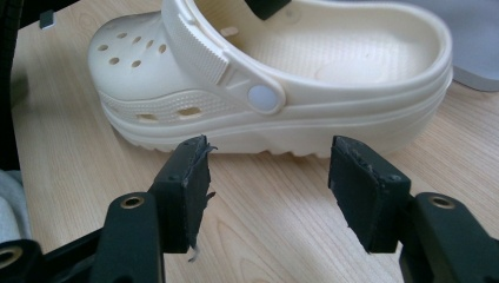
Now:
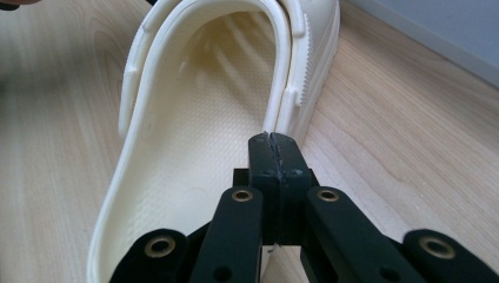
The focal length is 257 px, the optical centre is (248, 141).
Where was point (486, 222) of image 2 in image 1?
[428, 158]
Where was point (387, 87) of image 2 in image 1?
hidden
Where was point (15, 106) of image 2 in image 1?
[36, 113]
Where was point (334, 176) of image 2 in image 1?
hidden
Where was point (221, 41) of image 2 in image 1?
hidden
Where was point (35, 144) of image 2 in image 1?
[57, 140]
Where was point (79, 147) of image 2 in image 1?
[98, 139]
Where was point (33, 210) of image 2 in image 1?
[60, 192]
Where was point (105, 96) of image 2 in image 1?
hidden
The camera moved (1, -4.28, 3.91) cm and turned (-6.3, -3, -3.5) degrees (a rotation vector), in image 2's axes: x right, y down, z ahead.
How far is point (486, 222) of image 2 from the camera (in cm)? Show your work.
Same point in image 1: (428, 158)
Lens distortion: small
Corrected for the turn = (428, 158) rotated by (6.3, 3, 3.5) degrees = (448, 142)
Shift in y = 142 - 222 = -80 px
Pixels from centre = 142 - 141 = 1 px
Depth = (focal length * move down - pixels from centre * move ahead) / shift = (257 * (-4.28) - 1 * 3.91) / (-80) = (-1099.96 - 3.91) / (-80) = -1103.87 / (-80) = 13.8 cm
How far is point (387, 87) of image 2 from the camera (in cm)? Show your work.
Same point in image 1: hidden, so can't triangulate
Estimated depth ~ 18.4 cm
